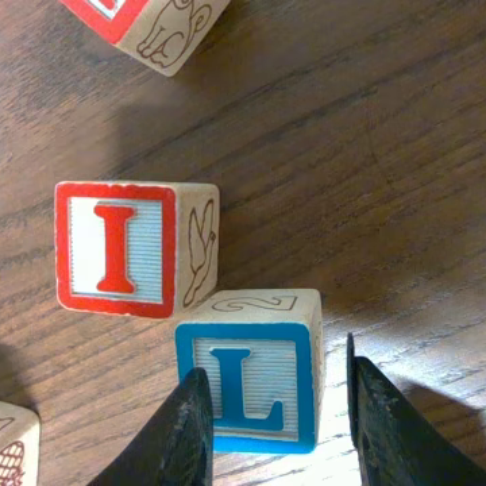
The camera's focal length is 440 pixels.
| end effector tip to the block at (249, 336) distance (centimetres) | 1.6 |
